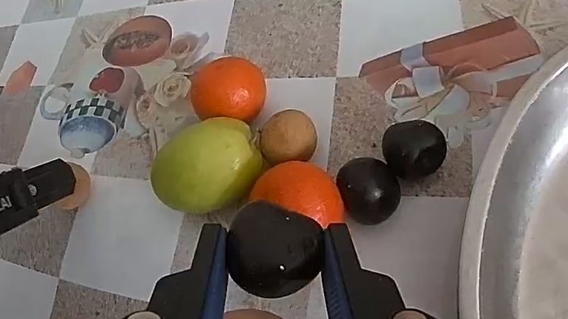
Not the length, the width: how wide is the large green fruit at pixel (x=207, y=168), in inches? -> 1.9 inches
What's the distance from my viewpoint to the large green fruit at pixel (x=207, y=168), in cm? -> 18.2 centimeters
